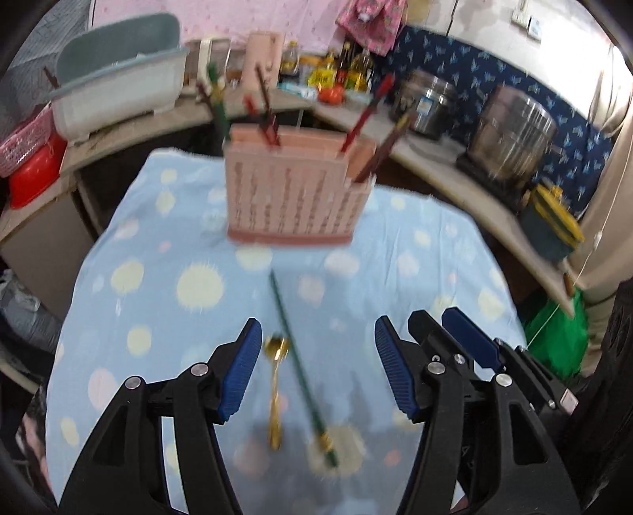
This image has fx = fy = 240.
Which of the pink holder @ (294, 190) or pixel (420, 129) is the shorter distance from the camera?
the pink holder @ (294, 190)
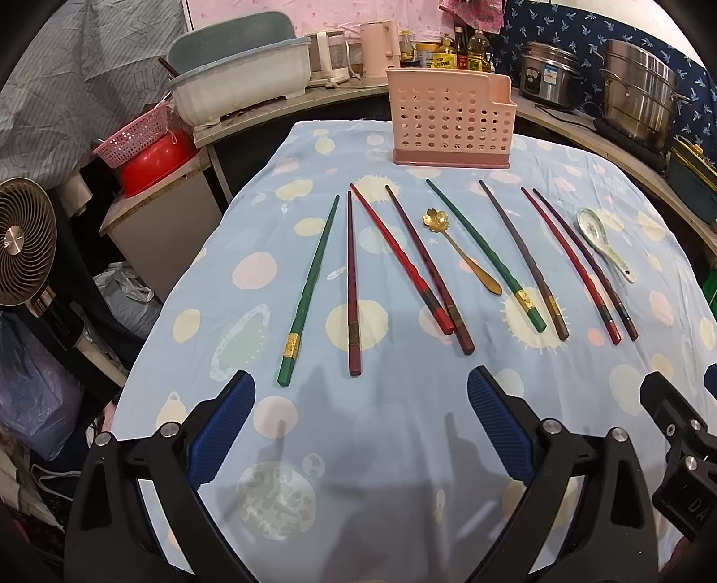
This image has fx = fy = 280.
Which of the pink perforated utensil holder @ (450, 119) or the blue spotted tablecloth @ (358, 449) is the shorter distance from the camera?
the blue spotted tablecloth
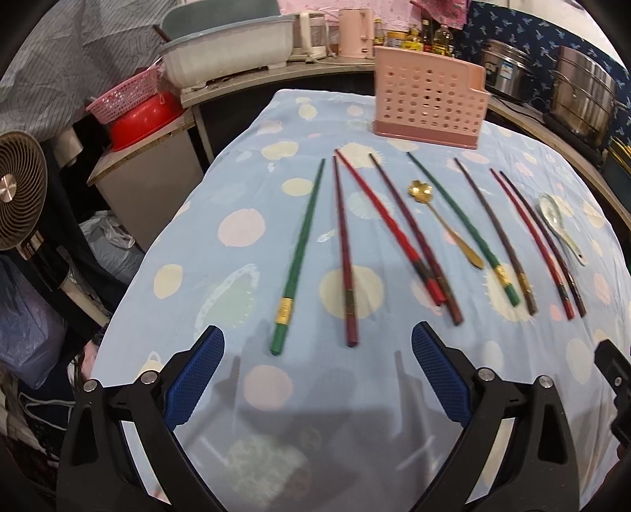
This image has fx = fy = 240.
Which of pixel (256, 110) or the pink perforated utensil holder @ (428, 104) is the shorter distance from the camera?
the pink perforated utensil holder @ (428, 104)
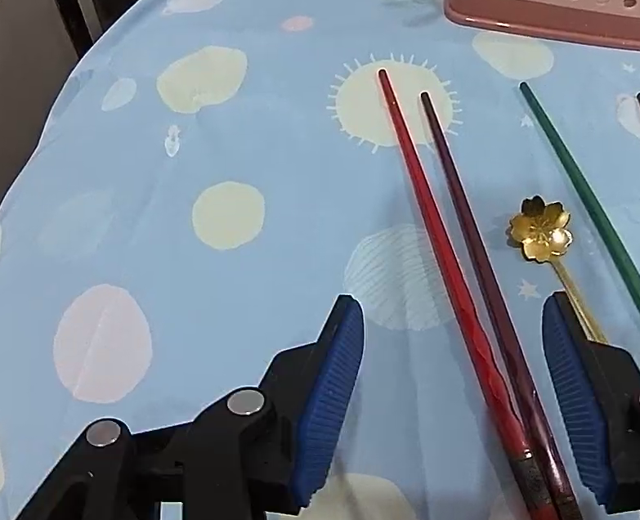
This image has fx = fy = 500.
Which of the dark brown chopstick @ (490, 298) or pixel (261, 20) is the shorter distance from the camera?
the dark brown chopstick @ (490, 298)
